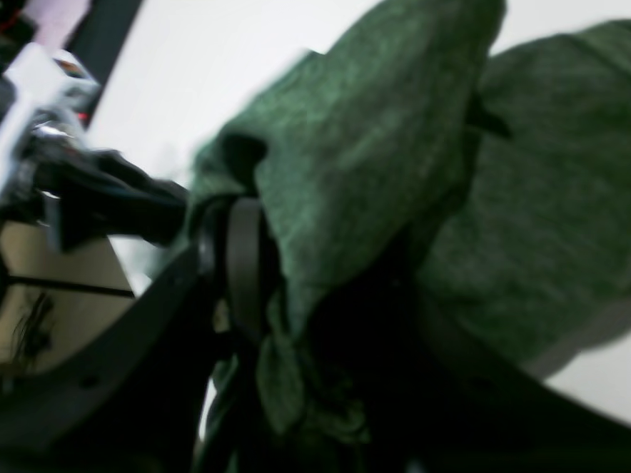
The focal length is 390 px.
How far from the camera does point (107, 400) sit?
5.2cm

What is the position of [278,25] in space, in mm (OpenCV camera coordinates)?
(-29, -160, 299)

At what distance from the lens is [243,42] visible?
1.064 ft

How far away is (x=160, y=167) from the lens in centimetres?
37.6

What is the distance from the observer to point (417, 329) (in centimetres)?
7.2

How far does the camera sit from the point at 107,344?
64 mm

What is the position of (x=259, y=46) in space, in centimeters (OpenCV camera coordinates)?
(-4.4, -15.0, 31.0)

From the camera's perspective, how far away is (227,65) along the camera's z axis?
334 millimetres

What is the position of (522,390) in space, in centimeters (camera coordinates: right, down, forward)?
(2.9, 2.2, 5.5)

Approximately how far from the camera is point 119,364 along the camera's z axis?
0.059 m

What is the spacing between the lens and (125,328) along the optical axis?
0.069 meters

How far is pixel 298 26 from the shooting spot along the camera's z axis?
0.931ft
